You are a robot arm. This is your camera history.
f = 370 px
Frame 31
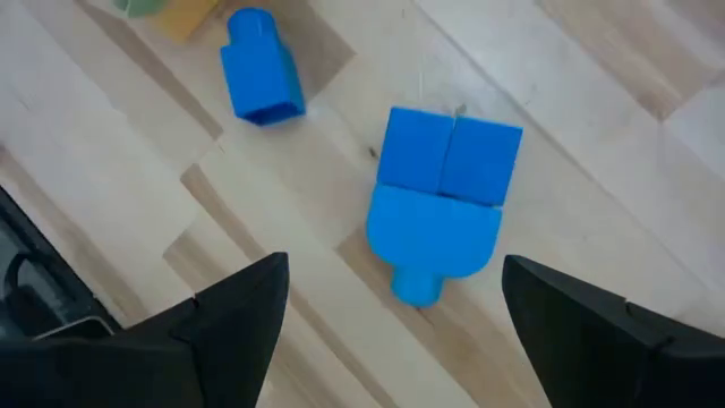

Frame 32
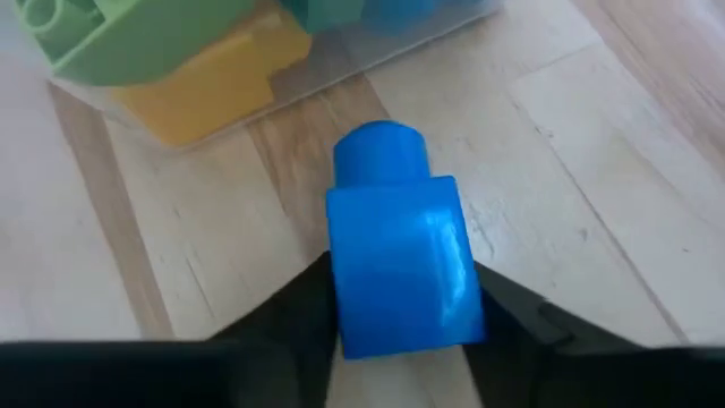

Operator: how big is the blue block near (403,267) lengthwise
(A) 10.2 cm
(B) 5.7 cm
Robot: B
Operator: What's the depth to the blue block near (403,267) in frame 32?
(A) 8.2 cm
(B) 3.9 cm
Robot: A
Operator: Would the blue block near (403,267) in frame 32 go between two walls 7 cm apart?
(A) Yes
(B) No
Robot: A
